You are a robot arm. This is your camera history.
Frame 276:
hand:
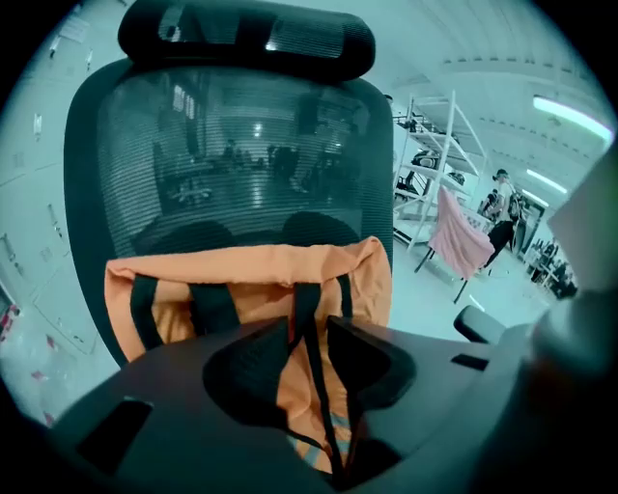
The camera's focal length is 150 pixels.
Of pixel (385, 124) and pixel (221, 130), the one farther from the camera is pixel (385, 124).
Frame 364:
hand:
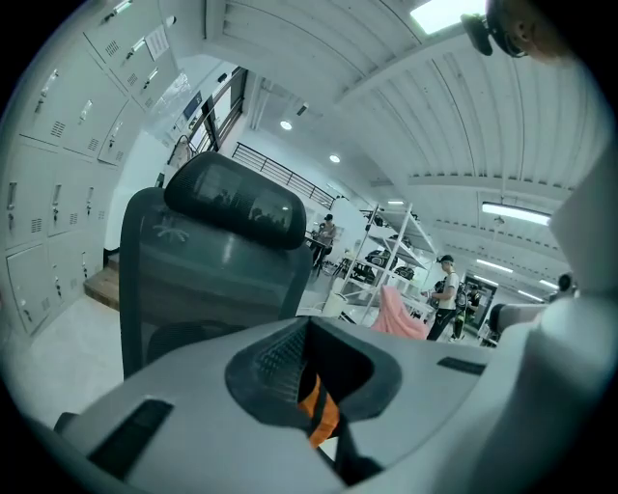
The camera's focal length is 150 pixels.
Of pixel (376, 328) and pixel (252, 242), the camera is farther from pixel (376, 328).
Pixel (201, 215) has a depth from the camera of two hundred seventy-nine millimetres.
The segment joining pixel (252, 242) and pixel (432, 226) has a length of four thousand seven hundred twenty-eight millimetres.
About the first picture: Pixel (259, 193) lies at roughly one hundred fifty-two millimetres from the camera.
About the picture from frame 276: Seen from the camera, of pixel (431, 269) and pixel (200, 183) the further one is pixel (431, 269).
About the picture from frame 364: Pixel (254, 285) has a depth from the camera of three hundred seventy-two millimetres.
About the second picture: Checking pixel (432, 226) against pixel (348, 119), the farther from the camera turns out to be pixel (432, 226).
